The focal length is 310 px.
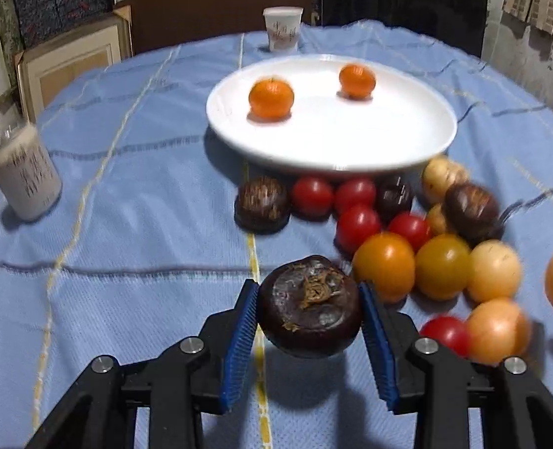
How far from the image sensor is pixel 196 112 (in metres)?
0.349

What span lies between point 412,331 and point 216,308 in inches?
4.84

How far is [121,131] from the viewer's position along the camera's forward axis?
33.5cm

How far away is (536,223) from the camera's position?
200 mm

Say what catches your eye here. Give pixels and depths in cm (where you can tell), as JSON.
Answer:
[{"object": "blue-clothed tabletop", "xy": [124, 233], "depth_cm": 21.9}, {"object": "dark brown fruit", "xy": [310, 306], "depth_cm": 10.6}, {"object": "white plate", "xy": [331, 154]}]

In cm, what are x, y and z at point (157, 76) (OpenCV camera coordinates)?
(-21.7, -25.6, 46.6)

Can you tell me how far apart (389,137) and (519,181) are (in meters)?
0.151

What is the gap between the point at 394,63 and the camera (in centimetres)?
46.4

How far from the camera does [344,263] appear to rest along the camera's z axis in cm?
19.5

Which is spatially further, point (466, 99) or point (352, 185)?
point (466, 99)

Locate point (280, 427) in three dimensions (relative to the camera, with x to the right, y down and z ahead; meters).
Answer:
(-0.001, 0.101, 0.128)

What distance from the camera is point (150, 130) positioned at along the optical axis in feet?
1.075

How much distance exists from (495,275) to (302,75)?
13.20 inches

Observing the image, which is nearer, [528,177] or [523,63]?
[528,177]

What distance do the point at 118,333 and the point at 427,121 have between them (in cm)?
34.4

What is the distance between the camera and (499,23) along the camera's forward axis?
1.100m

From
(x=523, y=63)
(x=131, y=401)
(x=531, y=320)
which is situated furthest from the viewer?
(x=523, y=63)

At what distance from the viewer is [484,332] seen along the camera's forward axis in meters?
0.129
